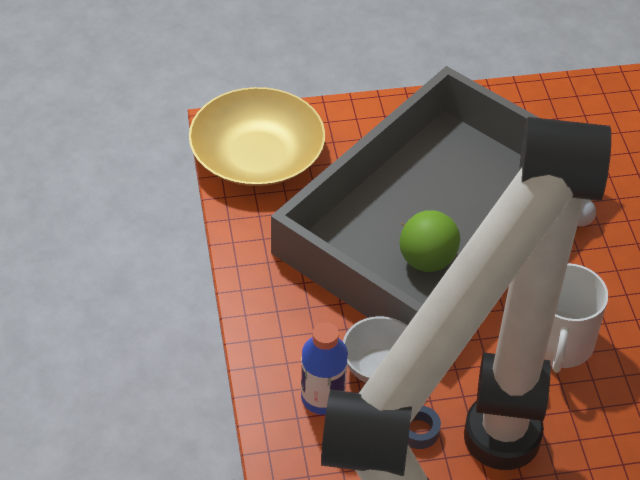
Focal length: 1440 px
- So how far away from us is the bowl at column 257, row 136 in this picture, in meters?
- Maybe 2.05 metres.
- Need the farther of pixel column 186, row 164 and the bottle at column 322, row 367 from the camera.
- My answer is pixel column 186, row 164.
- Guess how far pixel column 191, row 304 is from the lens. (Unit: meters)
- I'd say 2.80 metres.
- Which is nearest the camera out of the mug at column 576, row 304 and pixel column 526, row 241?
- Going with pixel column 526, row 241.
- am i right that pixel column 328, row 241 is further from camera than pixel column 395, row 478
- Yes.
- Need depth of pixel column 280, row 102 from the camera. (Unit: meters)
- Maybe 2.06 metres.
- How much distance lies between the bowl at column 257, row 136 and the bottle at column 322, row 367, point to point, in meters?
- roughly 0.48 metres
